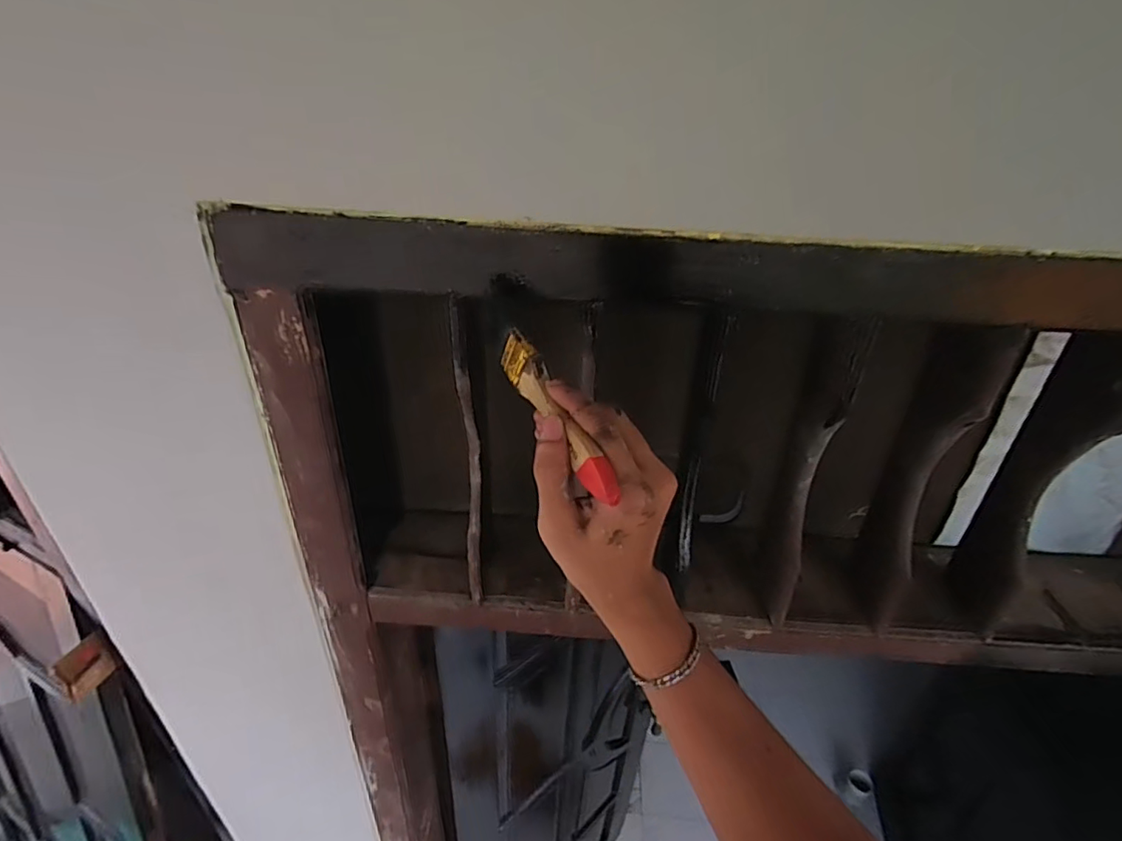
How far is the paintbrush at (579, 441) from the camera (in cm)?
31.3
